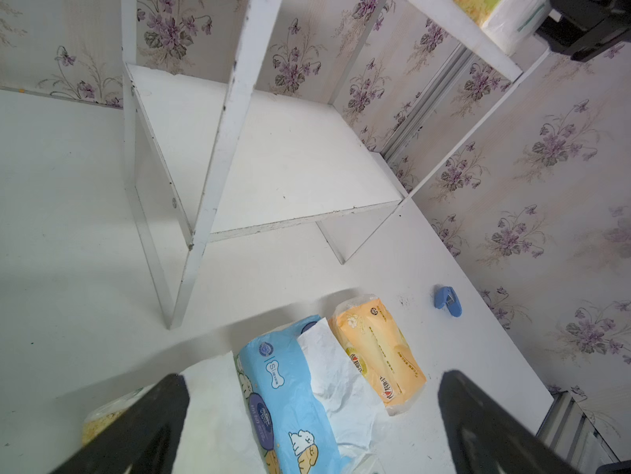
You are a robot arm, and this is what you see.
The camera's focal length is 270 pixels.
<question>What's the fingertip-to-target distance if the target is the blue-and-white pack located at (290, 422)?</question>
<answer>Right now, the blue-and-white pack located at (290, 422) is 18.8 cm from the gripper tips.</answer>
